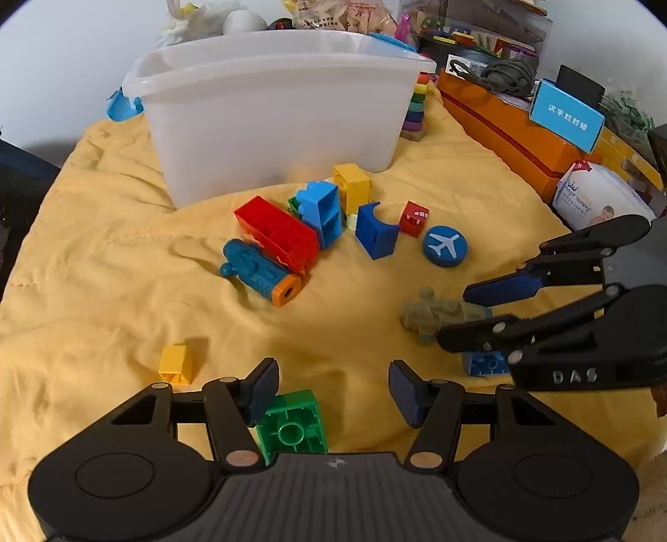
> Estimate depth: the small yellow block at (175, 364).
0.151 m
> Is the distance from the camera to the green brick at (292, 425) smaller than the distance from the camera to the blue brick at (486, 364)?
Yes
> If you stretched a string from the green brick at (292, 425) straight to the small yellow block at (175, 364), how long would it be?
0.073 m
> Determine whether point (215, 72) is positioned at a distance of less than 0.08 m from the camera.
No
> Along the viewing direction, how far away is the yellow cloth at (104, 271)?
0.194 m
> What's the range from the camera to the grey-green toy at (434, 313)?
0.184 m
